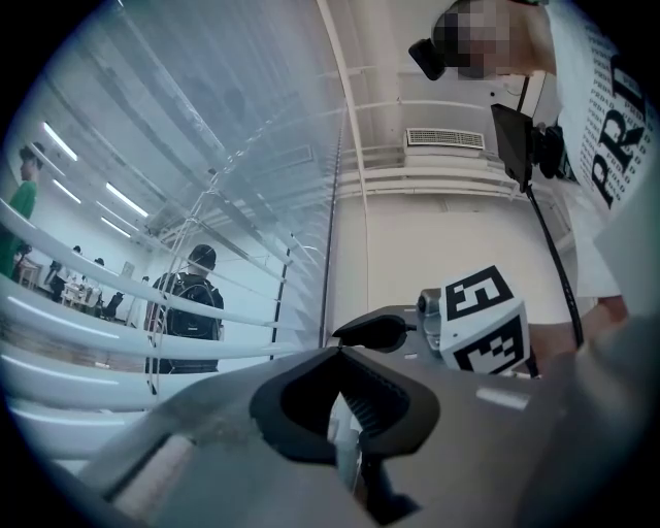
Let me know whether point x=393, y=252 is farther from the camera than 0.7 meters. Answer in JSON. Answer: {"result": true}
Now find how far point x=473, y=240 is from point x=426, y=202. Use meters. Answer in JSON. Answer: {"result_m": 0.738}
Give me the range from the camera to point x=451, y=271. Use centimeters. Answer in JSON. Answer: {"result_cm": 136.2}
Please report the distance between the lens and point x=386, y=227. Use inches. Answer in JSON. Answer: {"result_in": 64.3}
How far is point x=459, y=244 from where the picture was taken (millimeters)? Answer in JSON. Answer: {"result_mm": 1446}
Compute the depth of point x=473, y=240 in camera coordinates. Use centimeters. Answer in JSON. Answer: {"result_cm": 143.8}
